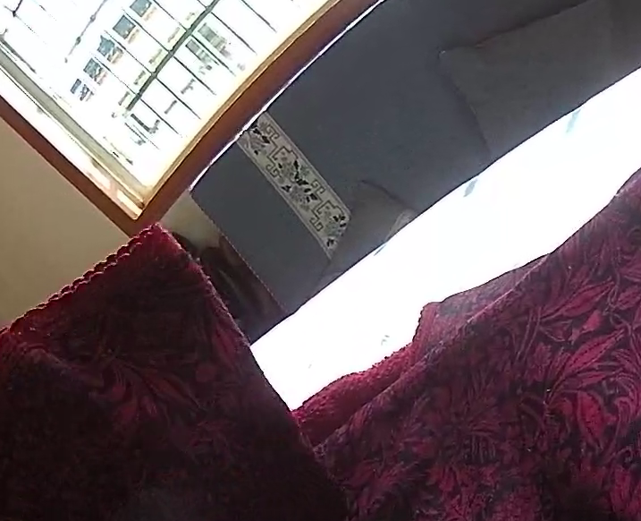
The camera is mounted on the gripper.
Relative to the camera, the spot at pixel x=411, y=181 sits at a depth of 119.1 centimetres.
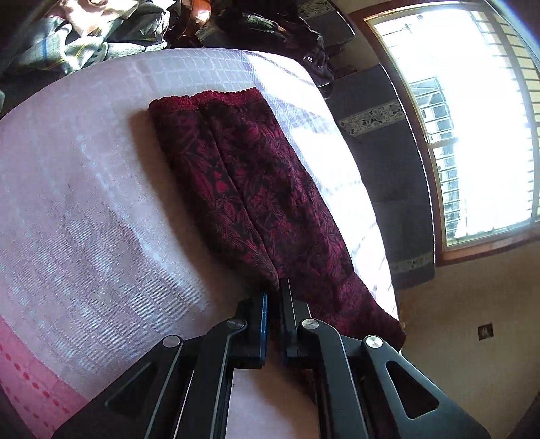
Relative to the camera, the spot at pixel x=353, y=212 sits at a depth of 28.7 centimetres.
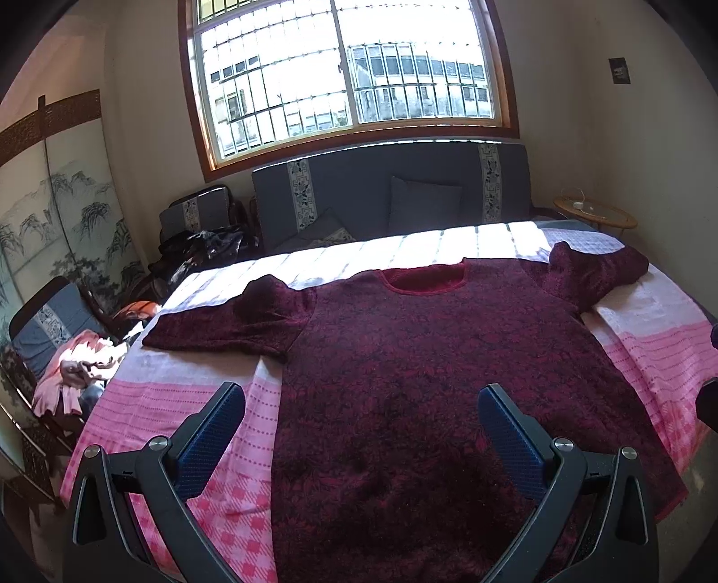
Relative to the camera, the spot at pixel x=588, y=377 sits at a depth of 23.0 centimetres.
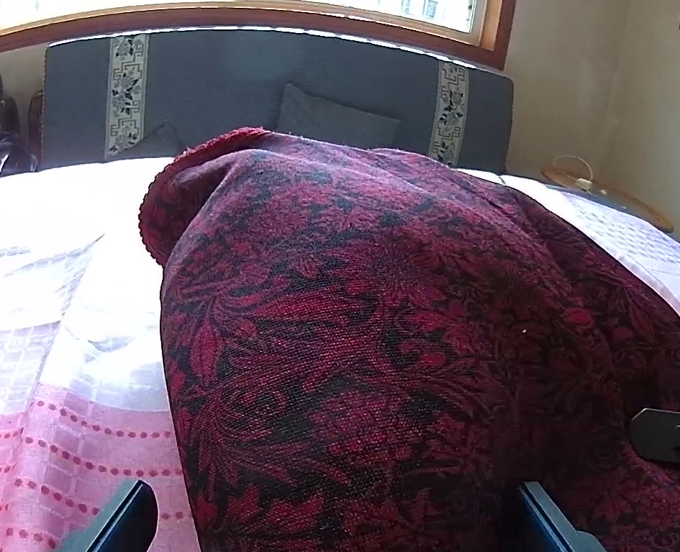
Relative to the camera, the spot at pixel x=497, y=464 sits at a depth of 8.9 centimetres.
